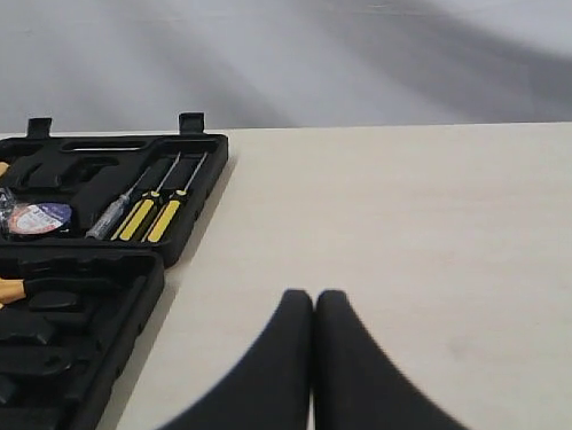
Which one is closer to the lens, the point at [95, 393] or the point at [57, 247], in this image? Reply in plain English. The point at [95, 393], it seems.
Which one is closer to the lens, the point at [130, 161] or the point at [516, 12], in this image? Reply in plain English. The point at [130, 161], it seems.
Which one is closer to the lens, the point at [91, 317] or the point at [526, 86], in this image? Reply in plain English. The point at [91, 317], it seems.
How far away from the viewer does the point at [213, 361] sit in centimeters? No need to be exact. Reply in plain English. The camera is 37cm from the point at [213, 361].
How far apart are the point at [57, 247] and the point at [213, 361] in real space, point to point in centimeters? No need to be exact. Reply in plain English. The distance is about 17cm.
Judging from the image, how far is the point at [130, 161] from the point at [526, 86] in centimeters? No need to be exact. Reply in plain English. 59cm
